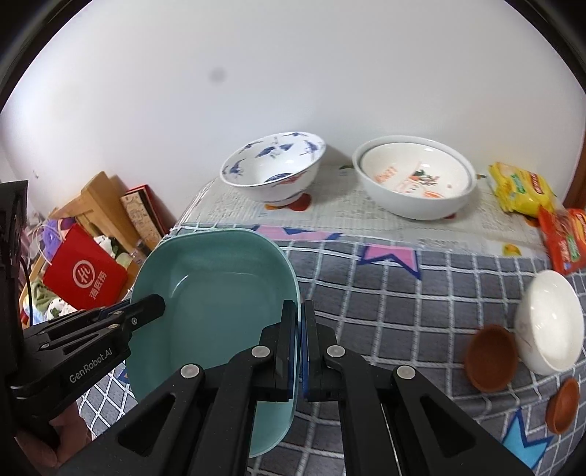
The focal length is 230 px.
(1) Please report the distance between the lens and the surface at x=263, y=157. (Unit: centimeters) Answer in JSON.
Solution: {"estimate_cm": 41.9}
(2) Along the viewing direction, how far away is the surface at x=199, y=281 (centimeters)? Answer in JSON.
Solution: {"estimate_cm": 16.0}
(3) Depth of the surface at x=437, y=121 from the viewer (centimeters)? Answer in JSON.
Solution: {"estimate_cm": 30.6}
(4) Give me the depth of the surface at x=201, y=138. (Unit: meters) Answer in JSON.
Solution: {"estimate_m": 0.451}
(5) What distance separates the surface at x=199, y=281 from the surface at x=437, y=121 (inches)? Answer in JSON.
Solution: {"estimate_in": 17.5}
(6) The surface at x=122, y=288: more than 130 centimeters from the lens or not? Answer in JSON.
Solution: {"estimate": false}
